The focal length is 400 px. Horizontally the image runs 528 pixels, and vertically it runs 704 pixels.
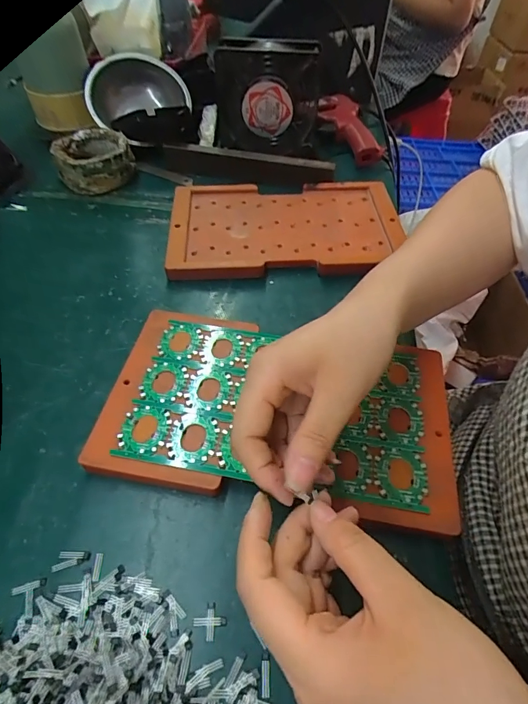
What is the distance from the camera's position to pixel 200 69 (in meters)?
0.53

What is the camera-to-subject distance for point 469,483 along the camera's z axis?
305mm

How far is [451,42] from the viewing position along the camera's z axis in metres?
1.19

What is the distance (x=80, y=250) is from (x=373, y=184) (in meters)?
0.33

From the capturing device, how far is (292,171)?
0.47 meters

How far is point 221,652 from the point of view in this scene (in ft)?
0.69

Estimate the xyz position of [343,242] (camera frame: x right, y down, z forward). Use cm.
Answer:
(8.0, -11.2, 40.7)

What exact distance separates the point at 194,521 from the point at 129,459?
0.06 m

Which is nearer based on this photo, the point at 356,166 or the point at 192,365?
the point at 192,365

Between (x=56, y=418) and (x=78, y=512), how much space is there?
0.07 meters

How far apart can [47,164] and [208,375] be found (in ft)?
1.24

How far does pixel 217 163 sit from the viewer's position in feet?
1.57

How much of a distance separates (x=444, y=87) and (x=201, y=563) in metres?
1.54

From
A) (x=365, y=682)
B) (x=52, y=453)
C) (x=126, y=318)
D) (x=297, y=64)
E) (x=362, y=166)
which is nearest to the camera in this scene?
(x=365, y=682)

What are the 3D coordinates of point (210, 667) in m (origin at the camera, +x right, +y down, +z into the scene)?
(-0.027, 0.163, 0.207)

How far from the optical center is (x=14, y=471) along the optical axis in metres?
0.27

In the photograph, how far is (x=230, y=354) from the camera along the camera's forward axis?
12.34 inches

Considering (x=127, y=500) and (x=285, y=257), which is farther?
(x=285, y=257)

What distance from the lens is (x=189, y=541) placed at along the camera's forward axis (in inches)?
9.64

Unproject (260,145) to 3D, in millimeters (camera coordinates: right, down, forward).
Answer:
(-5, -264, 511)

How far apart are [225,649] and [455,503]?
0.15 metres

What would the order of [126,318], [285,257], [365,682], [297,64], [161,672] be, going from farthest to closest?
[297,64], [285,257], [126,318], [161,672], [365,682]

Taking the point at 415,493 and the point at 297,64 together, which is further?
the point at 297,64
